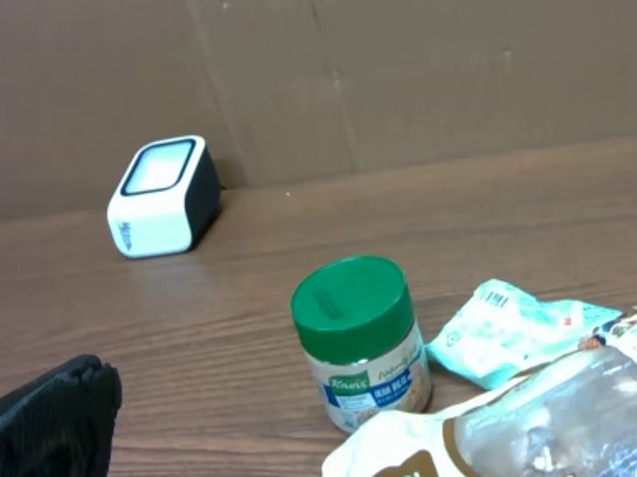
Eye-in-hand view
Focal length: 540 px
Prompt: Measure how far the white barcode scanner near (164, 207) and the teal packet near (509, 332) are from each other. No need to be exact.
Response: 15 in

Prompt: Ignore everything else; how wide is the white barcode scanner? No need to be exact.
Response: 5 in

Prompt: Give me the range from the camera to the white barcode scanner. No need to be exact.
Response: 21 in

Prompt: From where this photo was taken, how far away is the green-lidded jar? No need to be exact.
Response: 11 in

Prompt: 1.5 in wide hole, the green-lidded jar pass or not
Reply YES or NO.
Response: NO

